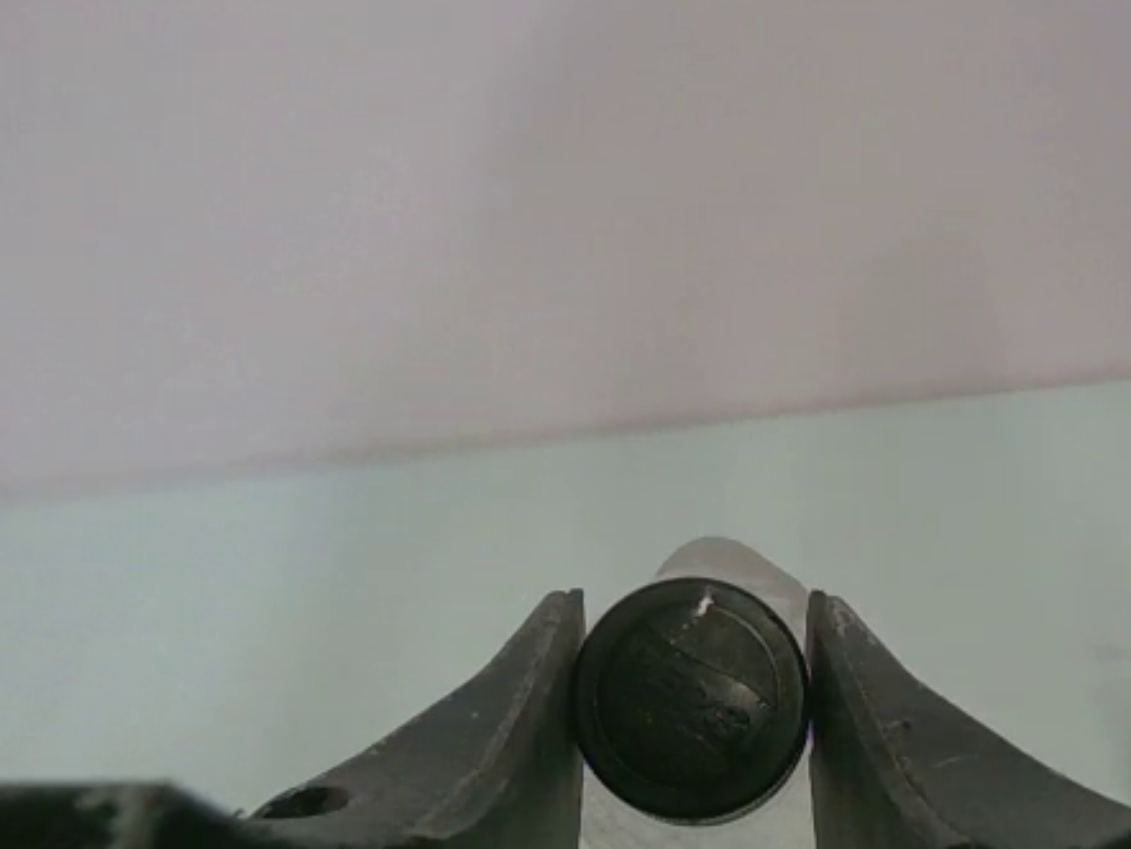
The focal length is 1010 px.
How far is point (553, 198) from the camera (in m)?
0.647
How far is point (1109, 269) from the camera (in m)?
0.666
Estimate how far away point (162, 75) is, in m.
0.601
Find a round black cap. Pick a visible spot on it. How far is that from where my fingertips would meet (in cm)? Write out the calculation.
Where the fingertips would meet: pixel (699, 621), depth: about 14.9 cm
Round black cap: pixel (692, 717), depth: about 12.2 cm
Ahead = object depth - fingertip depth = 12.2 - 14.9 = -2.7 cm
Right of the fingertips: about -0.1 cm
Down from the fingertips: about 0.9 cm
Distance = sqrt(ahead^2 + right^2 + down^2) = sqrt((-2.7)^2 + (-0.1)^2 + 0.9^2) = 2.8 cm
